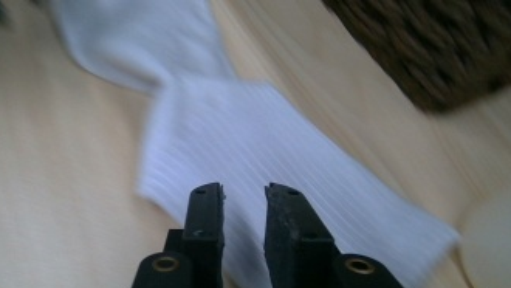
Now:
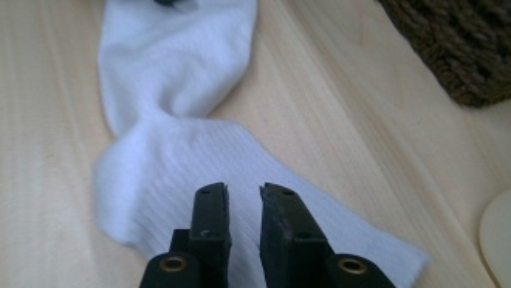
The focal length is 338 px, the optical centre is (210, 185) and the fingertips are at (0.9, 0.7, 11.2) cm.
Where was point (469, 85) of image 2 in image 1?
[432, 91]
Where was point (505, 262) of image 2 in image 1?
[491, 280]
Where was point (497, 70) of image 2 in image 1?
[459, 74]
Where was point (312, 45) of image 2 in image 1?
[266, 57]
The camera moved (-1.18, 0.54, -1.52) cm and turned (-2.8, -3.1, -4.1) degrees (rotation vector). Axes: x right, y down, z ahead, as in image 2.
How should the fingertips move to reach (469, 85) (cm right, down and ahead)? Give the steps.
In image 1: (432, 91)
Lens distortion: small
Corrected for the turn = (432, 91) rotated by (2.8, 3.1, 4.1) degrees = (470, 87)
Disparity in y = 87 - 85 = 2 px, too small to triangulate
Estimated depth ≈ 15.2 cm
Right of the camera ≈ 11.8 cm
Down from the camera ≈ -4.5 cm
Offset = (right, down, depth) - fingertips = (11.8, -4.5, 15.2) - (0.9, 0.7, 11.2) = (10.9, -5.2, 4.0) cm
Between the fingers? no
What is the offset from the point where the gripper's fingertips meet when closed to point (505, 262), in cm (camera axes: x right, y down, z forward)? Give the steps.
In image 1: (491, 280)
Lens distortion: small
Corrected for the turn = (491, 280) rotated by (2.8, 3.1, 4.1) degrees = (512, 288)
Disparity in y = 288 - 262 = 26 px
Pixels from centre = 288 - 185 = 103 px
Depth = (focal length · move down - pixels from centre · move ahead) / disparity = (338 · 0.54 - 103 · (-1.52)) / 26 = (182.52 - (-156.56)) / 26 = 339.08 / 26 = 13.0 cm
Right of the camera ≈ 11.5 cm
Down from the camera ≈ 3.0 cm
Offset = (right, down, depth) - fingertips = (11.5, 3.0, 13.0) - (0.9, 0.7, 11.2) = (10.6, 2.3, 1.8) cm
Between the fingers? no
